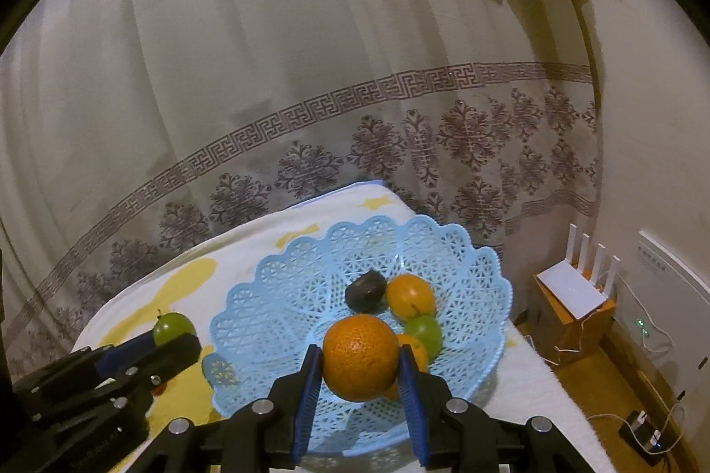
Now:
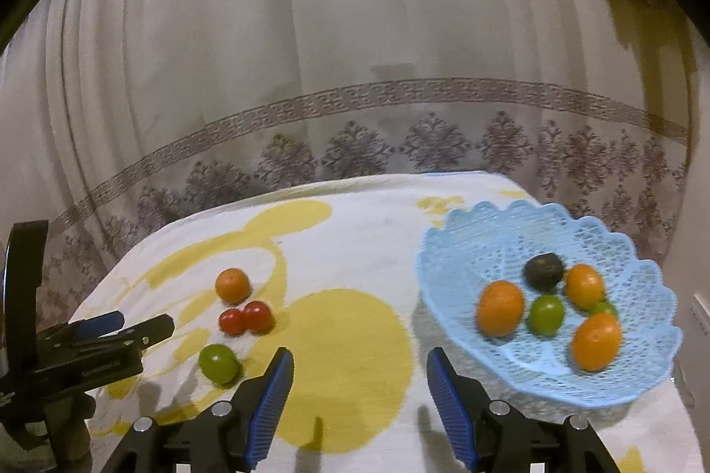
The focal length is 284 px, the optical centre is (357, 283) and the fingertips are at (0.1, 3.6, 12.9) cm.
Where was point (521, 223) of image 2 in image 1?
[345, 245]
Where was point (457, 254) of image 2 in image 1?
[275, 298]
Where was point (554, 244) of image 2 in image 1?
[385, 256]
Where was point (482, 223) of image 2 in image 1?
[301, 259]
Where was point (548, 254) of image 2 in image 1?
[370, 271]
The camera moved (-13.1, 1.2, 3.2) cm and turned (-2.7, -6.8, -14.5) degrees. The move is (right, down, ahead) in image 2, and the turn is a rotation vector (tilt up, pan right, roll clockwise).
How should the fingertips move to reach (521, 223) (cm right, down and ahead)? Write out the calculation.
Same point in image 1: (345, 245)
Lens distortion: too large to triangulate
Estimated depth ≈ 24.4 cm
Right of the camera ≈ 16.4 cm
Down from the camera ≈ -5.9 cm
Offset = (right, down, depth) − fingertips = (16.4, -5.9, 24.4) − (0.1, 3.6, 12.9) = (16.3, -9.5, 11.5) cm
Between the fingers? no
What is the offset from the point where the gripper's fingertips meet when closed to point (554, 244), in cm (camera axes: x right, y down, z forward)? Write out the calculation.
Same point in image 1: (385, 256)
Lens distortion: too large to triangulate
Estimated depth ≈ 23.1 cm
Right of the camera ≈ 19.7 cm
Down from the camera ≈ -3.8 cm
Offset = (right, down, depth) − fingertips = (19.7, -3.8, 23.1) − (0.1, 3.6, 12.9) = (19.6, -7.4, 10.2) cm
Between the fingers? no
